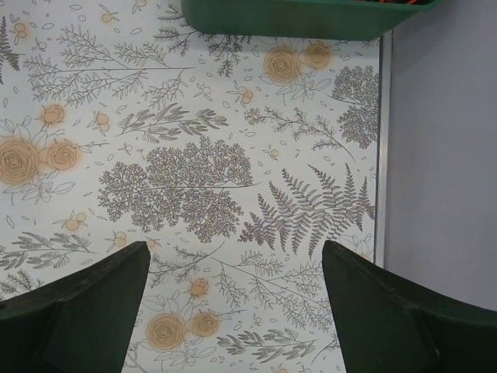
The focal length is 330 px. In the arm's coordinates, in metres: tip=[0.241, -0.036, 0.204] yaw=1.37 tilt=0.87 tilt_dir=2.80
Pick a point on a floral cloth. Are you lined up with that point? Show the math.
Floral cloth: pixel (124, 125)
Going straight down, the gripper lands at: (206, 221)
Error right in the picture: about -0.080 m
Error up in the picture: about 0.096 m
Picture right, in the arm's axes = (cos(yaw), sin(yaw)) = (cos(1.37), sin(1.37)) = (0.199, 0.980)
Picture up, in the arm's axes = (-sin(yaw), cos(yaw)) = (-0.980, 0.199)
Move = error right * picture right + error up * picture up = -0.080 * (0.199, 0.980) + 0.096 * (-0.980, 0.199) = (-0.110, -0.059) m
Target = tip + move = (0.241, -0.036) + (-0.110, -0.059) = (0.131, -0.095) m
Distance to move = sqrt((-0.110)^2 + (-0.059)^2) = 0.125 m
Lined up (within 0.02 m)? 0.125 >= 0.02, so no
